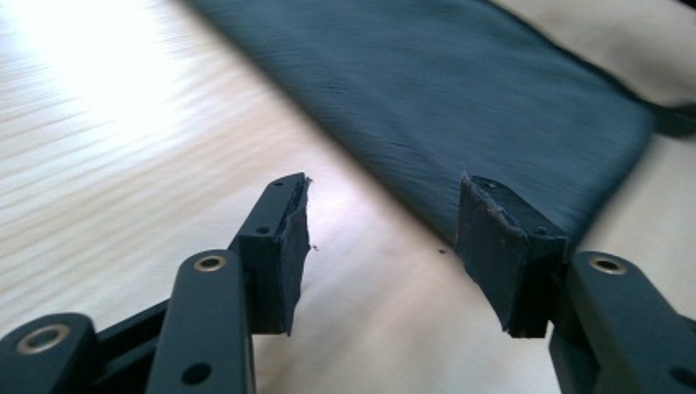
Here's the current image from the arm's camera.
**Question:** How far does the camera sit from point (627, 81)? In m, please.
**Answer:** Roughly 0.251 m from the viewpoint.

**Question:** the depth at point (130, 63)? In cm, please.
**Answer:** Around 16.0 cm.

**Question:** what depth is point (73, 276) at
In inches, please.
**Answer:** It's roughly 4.1 in from the lens.

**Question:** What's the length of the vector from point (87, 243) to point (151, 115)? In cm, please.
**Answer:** Approximately 5.9 cm.

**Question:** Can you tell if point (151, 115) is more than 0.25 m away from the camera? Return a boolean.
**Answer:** False

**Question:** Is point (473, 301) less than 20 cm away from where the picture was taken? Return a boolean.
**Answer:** True

